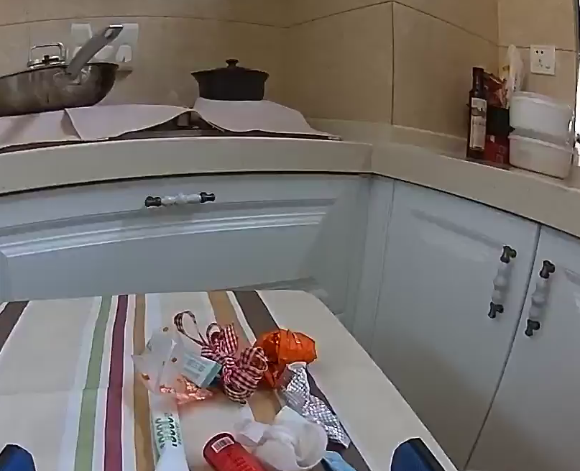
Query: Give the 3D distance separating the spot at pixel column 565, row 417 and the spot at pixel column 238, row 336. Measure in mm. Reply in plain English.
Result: distance from the spot at pixel column 565, row 417 to the spot at pixel column 238, row 336 is roughly 526 mm
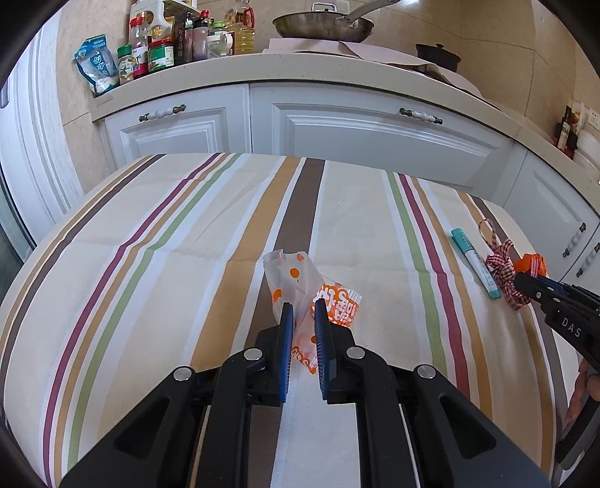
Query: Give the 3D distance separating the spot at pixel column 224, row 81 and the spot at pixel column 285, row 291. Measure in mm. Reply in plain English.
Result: distance from the spot at pixel column 224, row 81 to the spot at pixel column 285, row 291 is roughly 457 mm
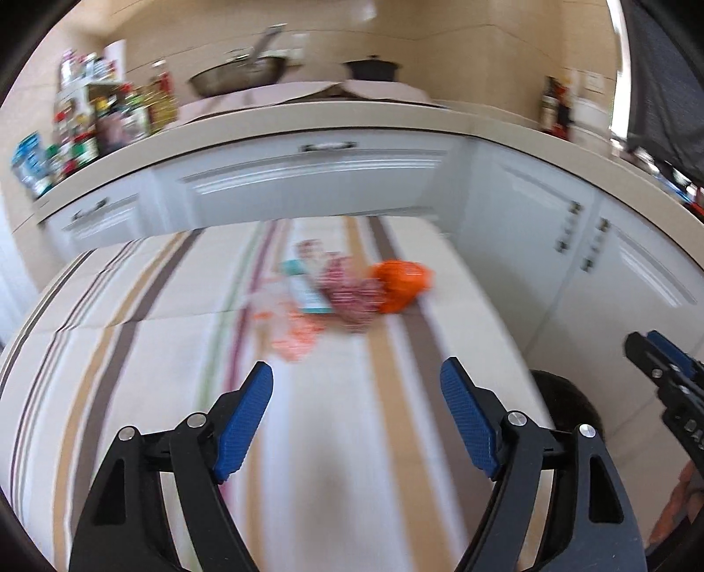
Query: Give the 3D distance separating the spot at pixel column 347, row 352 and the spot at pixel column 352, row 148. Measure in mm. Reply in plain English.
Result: distance from the spot at pixel column 347, row 352 to the spot at pixel column 352, row 148 is roughly 511 mm
